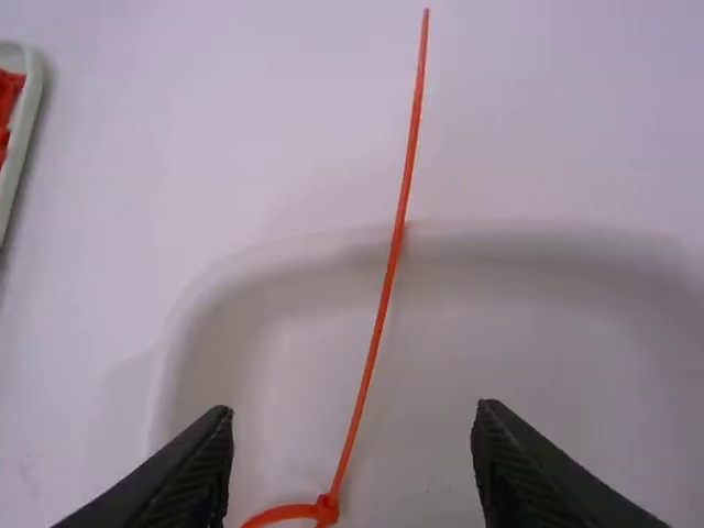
So which is further, the surface at <66, 117> or the surface at <675, 245>? surface at <66, 117>
How far from the camera would you say the surface at <334, 79> is (inches)? 8.7
Okay, the surface at <300, 57> versus the surface at <575, 409>: which one's closer to the camera? surface at <575, 409>
Say the depth of the surface at <205, 113>. (Unit: inches) 9.3
What's the depth of the surface at <20, 220> in this frame (inches)? 9.9
